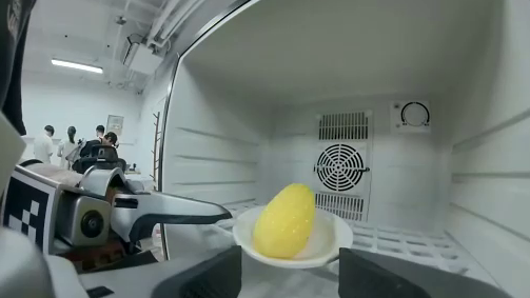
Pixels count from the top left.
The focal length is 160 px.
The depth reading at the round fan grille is 0.262 meters.
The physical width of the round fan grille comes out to 0.082 meters.
